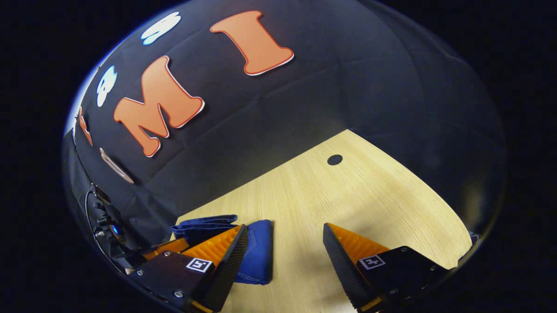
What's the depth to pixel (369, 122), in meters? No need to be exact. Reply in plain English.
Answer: About 0.51 metres from the camera.
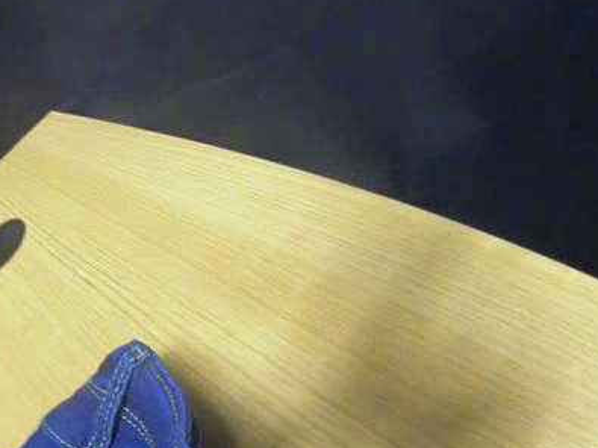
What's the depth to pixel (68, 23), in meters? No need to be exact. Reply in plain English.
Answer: About 0.38 metres from the camera.
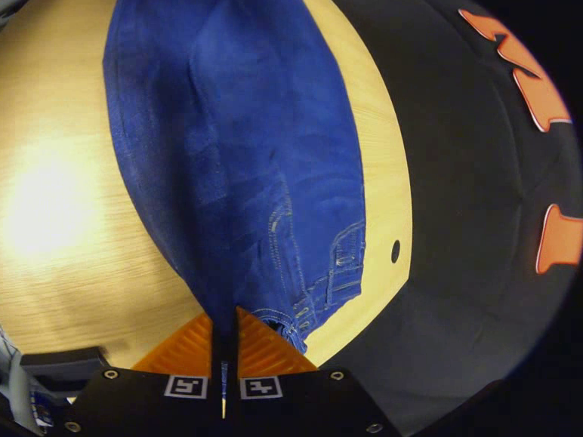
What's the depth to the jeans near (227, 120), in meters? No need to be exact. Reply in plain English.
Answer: About 0.17 metres from the camera.
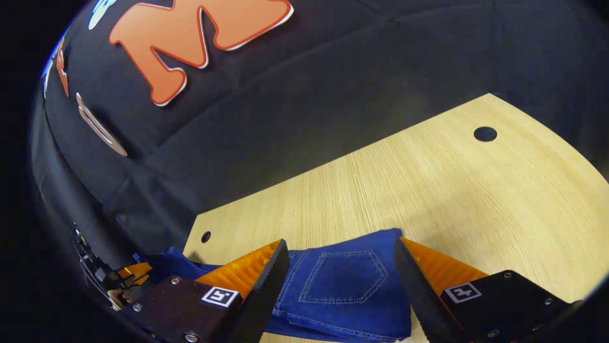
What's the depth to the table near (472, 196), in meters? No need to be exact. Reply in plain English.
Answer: About 0.27 metres from the camera.
